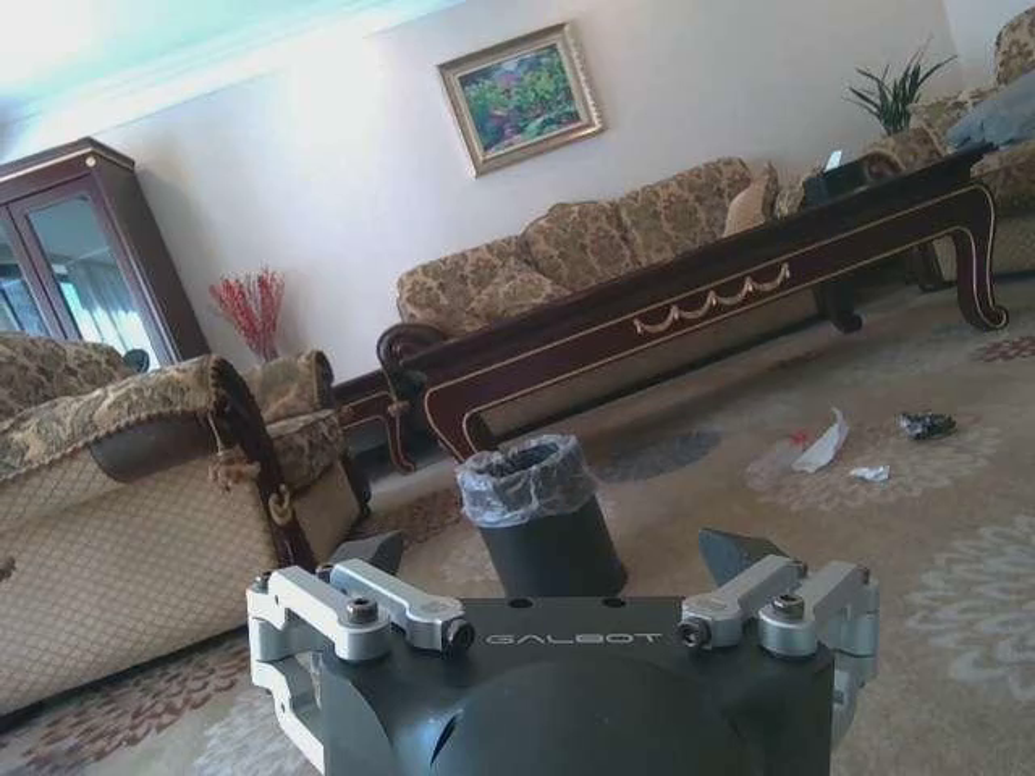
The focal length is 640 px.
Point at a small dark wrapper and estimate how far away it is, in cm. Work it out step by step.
Location: (925, 424)
Edge pixels: (901, 426), (954, 426)
Apparent size = 954 - 901 = 53 px
Real size ~ 9.7 cm
Distance from the camera = focal length * real size / apparent size = 640 * 9.7 / 53 = 117.1 cm
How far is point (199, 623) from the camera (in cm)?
148.9
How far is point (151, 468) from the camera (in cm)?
138.7
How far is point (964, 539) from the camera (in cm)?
87.9
